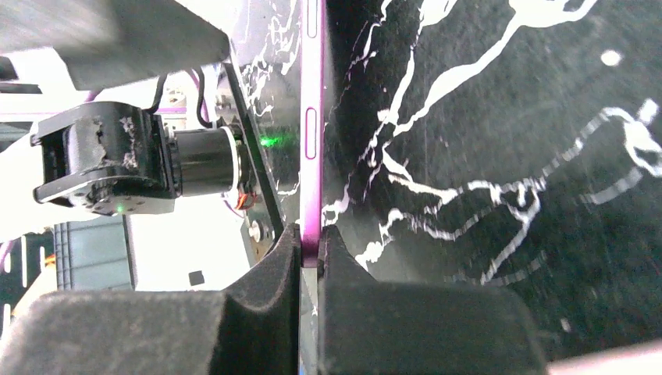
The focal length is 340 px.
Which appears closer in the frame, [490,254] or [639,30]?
[639,30]

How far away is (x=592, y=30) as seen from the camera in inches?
3.16

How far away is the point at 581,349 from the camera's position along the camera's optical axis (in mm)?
91

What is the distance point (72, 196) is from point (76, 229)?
6.779 ft

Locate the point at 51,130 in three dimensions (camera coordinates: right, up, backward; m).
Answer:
(-0.205, 0.044, -0.244)

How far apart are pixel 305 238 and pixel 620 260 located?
0.089 meters

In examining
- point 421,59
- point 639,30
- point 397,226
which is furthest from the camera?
point 397,226

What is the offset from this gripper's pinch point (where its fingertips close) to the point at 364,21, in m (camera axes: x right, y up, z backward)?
(0.023, 0.094, -0.003)

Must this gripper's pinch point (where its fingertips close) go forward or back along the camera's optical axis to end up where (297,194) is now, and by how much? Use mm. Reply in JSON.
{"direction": "forward", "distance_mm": 89}

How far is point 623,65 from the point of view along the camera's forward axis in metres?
0.076

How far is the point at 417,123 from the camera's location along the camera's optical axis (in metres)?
0.132

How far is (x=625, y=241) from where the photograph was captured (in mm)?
80

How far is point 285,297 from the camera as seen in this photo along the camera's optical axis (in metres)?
0.073

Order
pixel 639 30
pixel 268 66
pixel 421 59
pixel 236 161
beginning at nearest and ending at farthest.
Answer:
pixel 639 30 → pixel 421 59 → pixel 268 66 → pixel 236 161

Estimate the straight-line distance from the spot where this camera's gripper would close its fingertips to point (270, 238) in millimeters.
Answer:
142

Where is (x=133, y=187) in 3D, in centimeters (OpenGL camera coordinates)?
(-14.8, 0.2, -25.1)

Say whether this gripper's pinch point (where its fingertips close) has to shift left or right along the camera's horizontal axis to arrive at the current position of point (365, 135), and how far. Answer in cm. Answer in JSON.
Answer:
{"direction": "right", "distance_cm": 2.4}

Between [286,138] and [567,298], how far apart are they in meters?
0.190

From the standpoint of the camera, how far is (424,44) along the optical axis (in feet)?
0.408

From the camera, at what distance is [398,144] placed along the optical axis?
14.3 cm

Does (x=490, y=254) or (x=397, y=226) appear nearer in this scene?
(x=490, y=254)

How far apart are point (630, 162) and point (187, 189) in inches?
11.41

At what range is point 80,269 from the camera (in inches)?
71.35

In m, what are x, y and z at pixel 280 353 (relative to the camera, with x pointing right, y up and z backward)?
(-0.009, -0.029, -0.060)

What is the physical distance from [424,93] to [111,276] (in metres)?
2.213

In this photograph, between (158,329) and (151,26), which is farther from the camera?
(151,26)

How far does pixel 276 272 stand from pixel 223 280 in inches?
17.87
